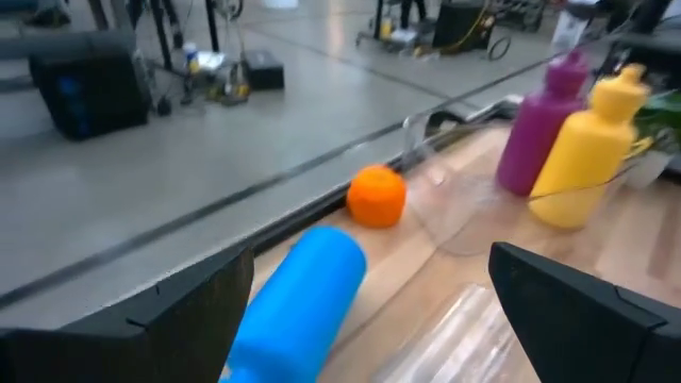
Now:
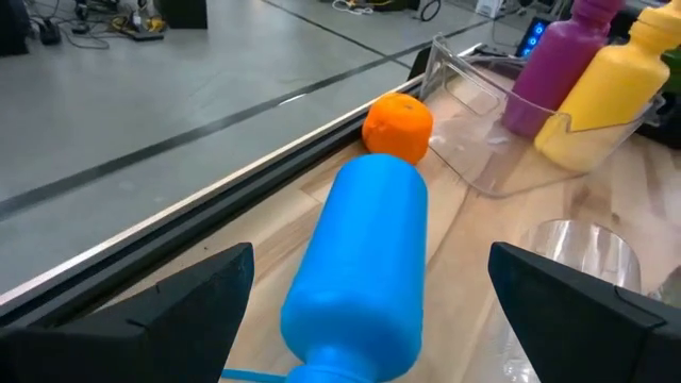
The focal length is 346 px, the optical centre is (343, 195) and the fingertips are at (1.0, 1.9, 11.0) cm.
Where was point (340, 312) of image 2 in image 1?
[262, 354]
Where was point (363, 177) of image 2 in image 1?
[308, 249]
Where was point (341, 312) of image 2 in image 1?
[262, 354]
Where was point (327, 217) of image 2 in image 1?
[273, 281]
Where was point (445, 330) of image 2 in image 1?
[365, 375]
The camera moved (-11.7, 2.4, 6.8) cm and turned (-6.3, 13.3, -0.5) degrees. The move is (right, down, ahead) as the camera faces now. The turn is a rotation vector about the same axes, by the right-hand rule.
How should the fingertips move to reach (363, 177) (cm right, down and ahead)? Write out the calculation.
In image 1: (308, 249)
Lens distortion: small
Corrected for the turn = (308, 249) rotated by (6.3, -13.3, 0.5) degrees = (224, 211)
Shift in x = 224 - 363 = -139 px
Pixels from centre = 224 - 343 = -119 px
Depth = (focal length × move right - pixels from centre × move ahead) / shift = (346 × (-11.7) - (-119) × 6.8) / (-139) = (-4048.2 - (-809.2)) / (-139) = -3239 / (-139) = 23.3 cm
Right of the camera = (x - centre x) × depth / focal length = (363 - 343) × 23.3 / 346 = 1.3 cm
Down from the camera = (y - centre y) × depth / focal length = (177 - 195) × 23.3 / 346 = -1.2 cm
Offset = (right, down, depth) - fingertips = (1.3, -1.2, 23.3) - (1.0, 1.9, 11.0) = (0.3, -3.1, 12.3) cm
Between the fingers? no
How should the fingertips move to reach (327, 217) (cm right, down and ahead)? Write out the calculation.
In image 1: (273, 281)
Lens distortion: small
Corrected for the turn = (273, 281) rotated by (6.3, -13.3, 0.5) degrees = (185, 245)
Shift in x = 185 - 327 = -142 px
Pixels from centre = 185 - 343 = -158 px
Depth = (focal length × move right - pixels from centre × move ahead) / shift = (346 × (-11.7) - (-158) × 6.8) / (-142) = (-4048.2 - (-1074.4)) / (-142) = -2973.8 / (-142) = 20.9 cm
Right of the camera = (x - centre x) × depth / focal length = (327 - 343) × 20.9 / 346 = -1.0 cm
Down from the camera = (y - centre y) × depth / focal length = (217 - 195) × 20.9 / 346 = 1.3 cm
Offset = (right, down, depth) - fingertips = (-1.0, 1.3, 20.9) - (1.0, 1.9, 11.0) = (-2.0, -0.6, 9.9) cm
Between the fingers? no
